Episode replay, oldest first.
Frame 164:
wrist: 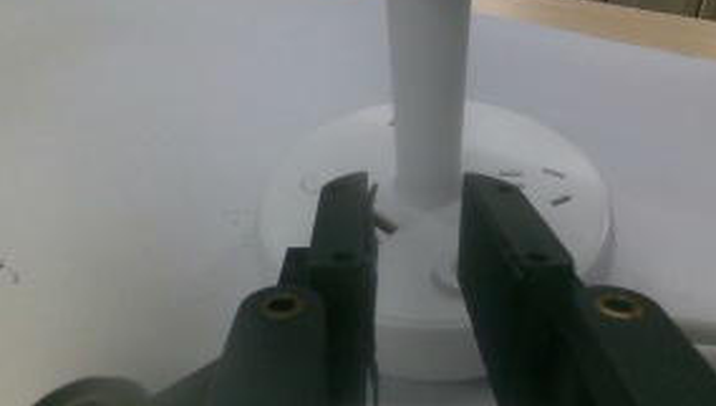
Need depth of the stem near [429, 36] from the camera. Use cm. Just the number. 13.8
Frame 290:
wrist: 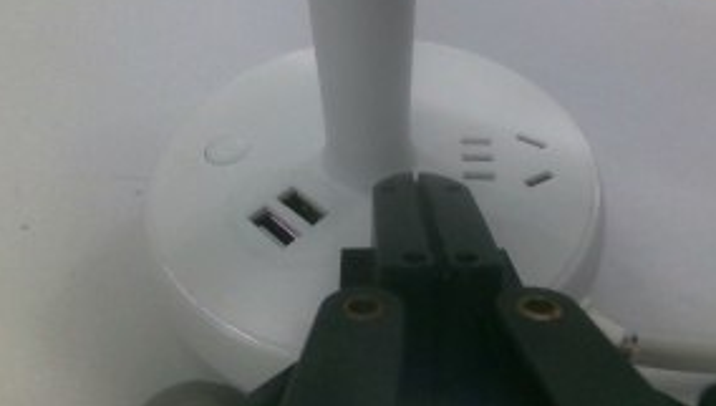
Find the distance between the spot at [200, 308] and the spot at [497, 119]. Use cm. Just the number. 9.0
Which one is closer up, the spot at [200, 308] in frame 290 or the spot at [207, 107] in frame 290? spot at [200, 308] in frame 290
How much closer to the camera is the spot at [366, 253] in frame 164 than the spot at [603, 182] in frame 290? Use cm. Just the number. 8.9
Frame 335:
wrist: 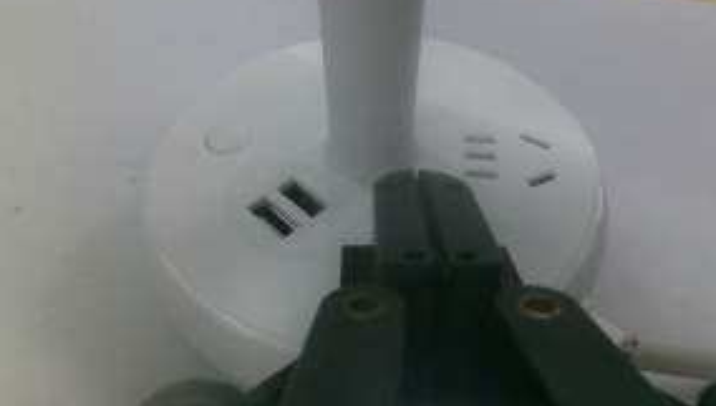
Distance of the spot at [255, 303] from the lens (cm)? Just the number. 11.0
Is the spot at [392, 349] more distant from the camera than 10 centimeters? no
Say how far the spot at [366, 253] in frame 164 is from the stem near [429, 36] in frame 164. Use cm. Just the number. 7.6
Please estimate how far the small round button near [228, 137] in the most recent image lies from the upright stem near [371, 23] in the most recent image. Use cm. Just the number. 5.8
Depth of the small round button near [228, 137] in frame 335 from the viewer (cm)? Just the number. 14.3
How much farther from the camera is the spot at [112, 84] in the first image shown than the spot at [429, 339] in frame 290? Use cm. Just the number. 24.2
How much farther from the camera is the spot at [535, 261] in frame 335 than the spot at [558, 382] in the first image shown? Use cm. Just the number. 4.4
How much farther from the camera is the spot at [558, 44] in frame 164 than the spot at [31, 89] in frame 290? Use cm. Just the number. 9.5
